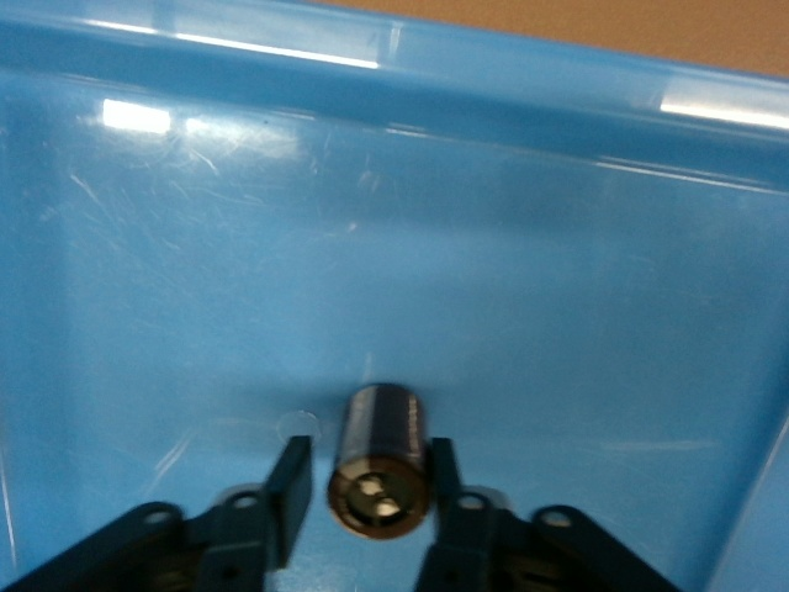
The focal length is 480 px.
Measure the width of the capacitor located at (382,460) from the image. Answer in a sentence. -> The span of the capacitor located at (382,460) from edge to edge is 2.7 centimetres.
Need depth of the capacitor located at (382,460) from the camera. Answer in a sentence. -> The depth of the capacitor located at (382,460) is 13.1 centimetres.
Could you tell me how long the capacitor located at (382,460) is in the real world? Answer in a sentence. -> At its longest, the capacitor located at (382,460) measures roughly 4.9 centimetres.
